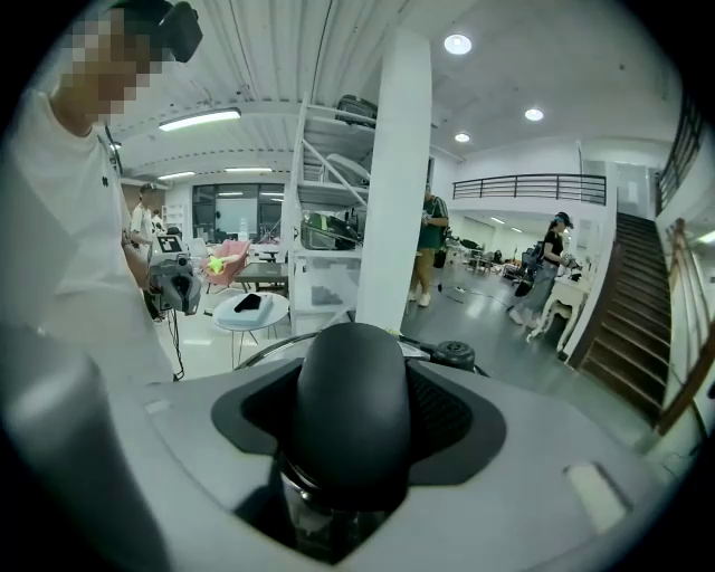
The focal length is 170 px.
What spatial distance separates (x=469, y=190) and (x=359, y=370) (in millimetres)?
8169

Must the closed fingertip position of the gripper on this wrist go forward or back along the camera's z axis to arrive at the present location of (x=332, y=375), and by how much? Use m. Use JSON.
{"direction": "back", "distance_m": 0.020}

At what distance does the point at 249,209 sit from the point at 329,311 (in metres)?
6.000

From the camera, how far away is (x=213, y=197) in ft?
14.569

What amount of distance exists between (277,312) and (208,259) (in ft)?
8.394

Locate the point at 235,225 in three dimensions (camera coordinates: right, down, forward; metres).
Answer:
(-4.359, -1.989, 5.065)

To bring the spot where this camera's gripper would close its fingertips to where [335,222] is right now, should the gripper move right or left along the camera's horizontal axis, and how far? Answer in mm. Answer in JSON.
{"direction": "left", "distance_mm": 144}

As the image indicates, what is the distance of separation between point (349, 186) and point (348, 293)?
0.748m

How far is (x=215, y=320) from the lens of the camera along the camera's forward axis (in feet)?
2.560

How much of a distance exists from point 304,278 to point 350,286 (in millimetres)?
341

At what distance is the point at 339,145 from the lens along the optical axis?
1149mm

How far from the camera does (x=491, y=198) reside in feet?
16.111

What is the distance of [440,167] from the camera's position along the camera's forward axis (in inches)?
224.18

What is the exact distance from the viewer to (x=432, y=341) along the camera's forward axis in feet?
5.184

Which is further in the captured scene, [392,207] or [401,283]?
[401,283]

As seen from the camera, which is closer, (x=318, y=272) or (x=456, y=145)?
(x=318, y=272)

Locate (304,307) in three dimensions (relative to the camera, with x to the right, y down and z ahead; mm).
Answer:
(-395, 197, 1203)

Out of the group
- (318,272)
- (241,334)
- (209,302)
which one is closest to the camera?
(318,272)

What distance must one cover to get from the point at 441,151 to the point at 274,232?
7.356m

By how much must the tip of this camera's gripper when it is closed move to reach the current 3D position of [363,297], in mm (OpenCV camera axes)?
(42, 51, 946)

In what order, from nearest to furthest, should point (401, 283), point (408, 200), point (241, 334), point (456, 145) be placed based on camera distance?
1. point (408, 200)
2. point (401, 283)
3. point (241, 334)
4. point (456, 145)

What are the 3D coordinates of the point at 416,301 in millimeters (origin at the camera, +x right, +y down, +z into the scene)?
(901, 310, 2531)

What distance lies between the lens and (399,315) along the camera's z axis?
1067mm

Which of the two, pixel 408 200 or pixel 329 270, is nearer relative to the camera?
pixel 408 200

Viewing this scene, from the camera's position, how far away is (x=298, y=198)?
1406 mm

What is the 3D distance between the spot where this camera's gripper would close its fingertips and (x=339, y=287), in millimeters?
1148

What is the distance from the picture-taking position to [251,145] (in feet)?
9.125
